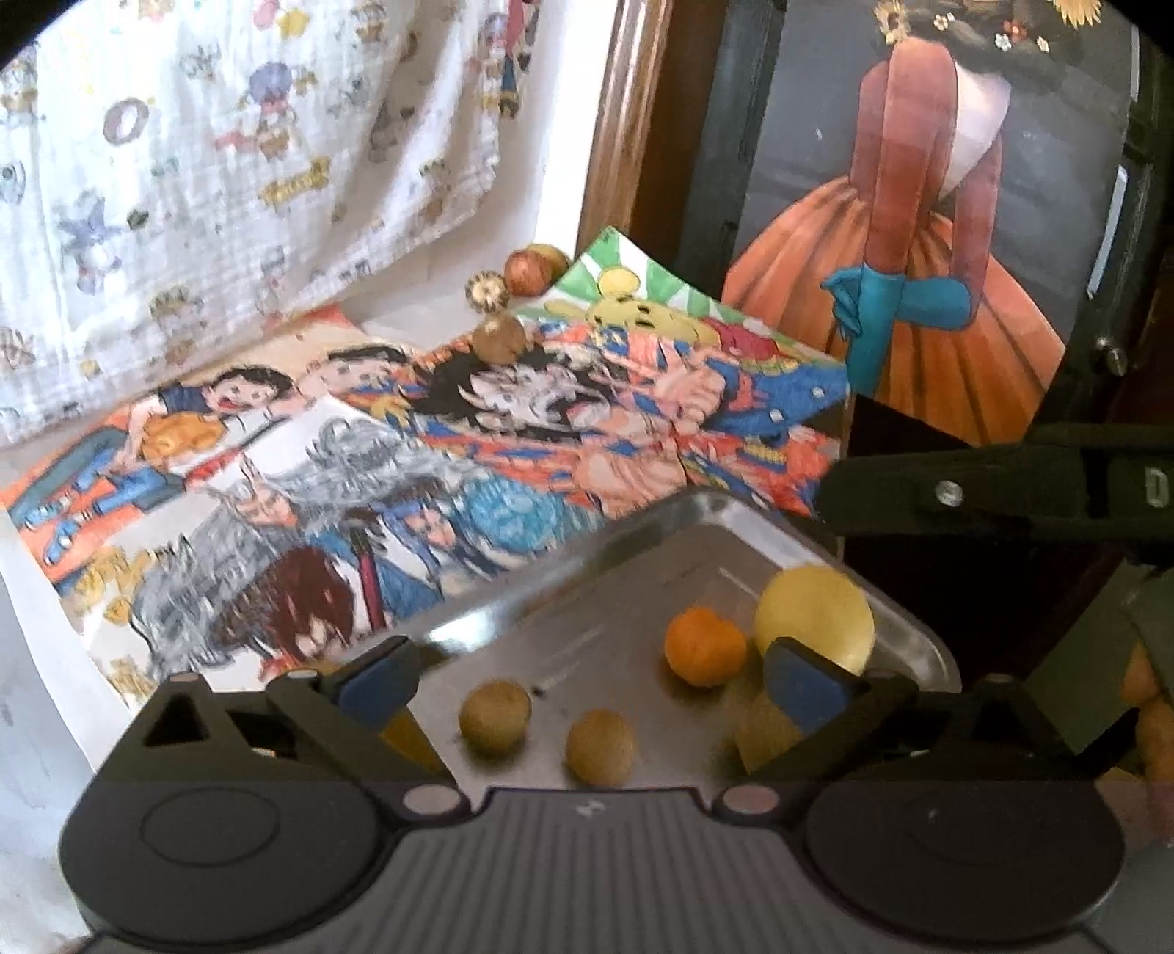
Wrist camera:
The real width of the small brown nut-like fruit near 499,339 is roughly 4.6 centimeters.
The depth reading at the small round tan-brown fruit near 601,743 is 18.7 centimeters.
